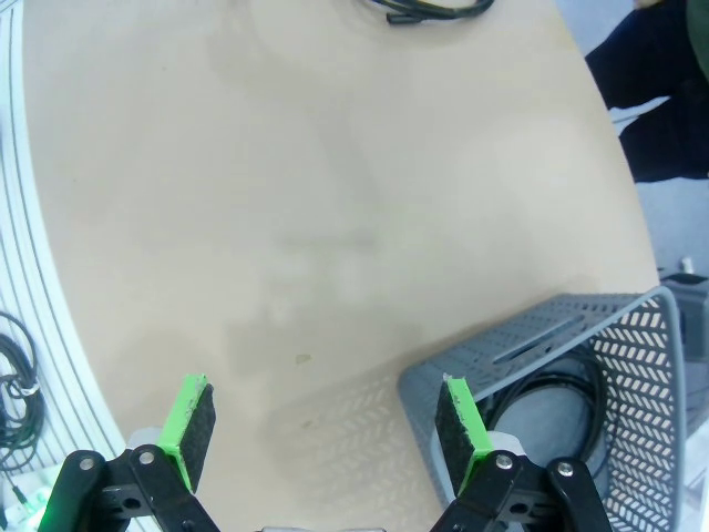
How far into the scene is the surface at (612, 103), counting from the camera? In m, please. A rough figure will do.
Around 0.73 meters
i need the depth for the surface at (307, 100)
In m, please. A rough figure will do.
Around 0.33 meters
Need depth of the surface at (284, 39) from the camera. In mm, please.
Around 322 millimeters
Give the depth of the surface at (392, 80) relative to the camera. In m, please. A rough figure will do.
Around 0.34 meters
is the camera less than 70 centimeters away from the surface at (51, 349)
Yes
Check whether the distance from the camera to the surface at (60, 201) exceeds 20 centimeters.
Yes
